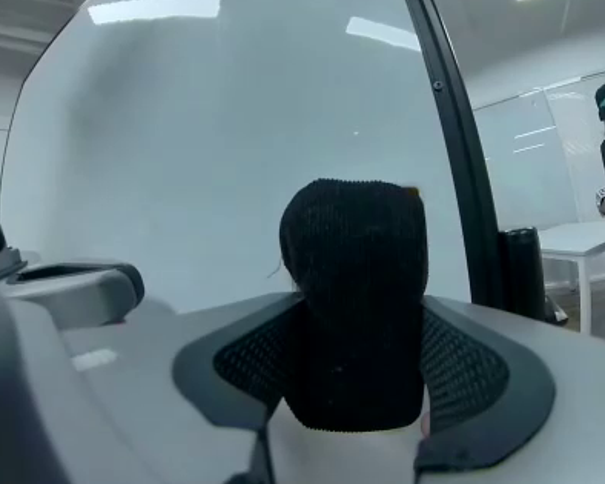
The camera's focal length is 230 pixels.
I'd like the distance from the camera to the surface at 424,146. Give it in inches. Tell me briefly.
It's roughly 4.4 inches from the lens.
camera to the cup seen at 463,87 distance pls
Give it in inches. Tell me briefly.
No cup in view, so I can't say.
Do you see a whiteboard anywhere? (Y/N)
Y
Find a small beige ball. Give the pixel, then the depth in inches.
I can't find the small beige ball in this picture.
